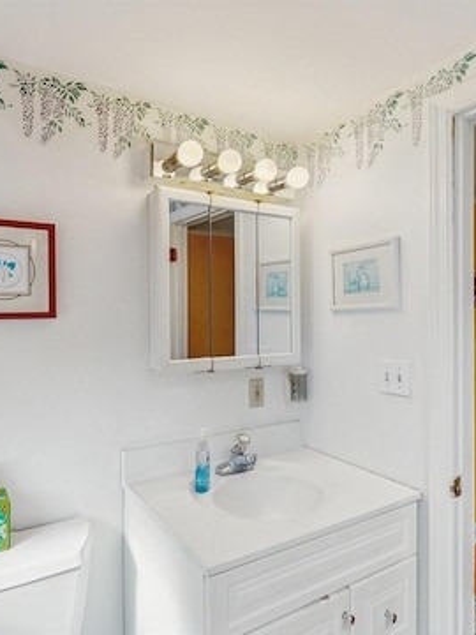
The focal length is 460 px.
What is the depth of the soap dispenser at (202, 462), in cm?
154.5
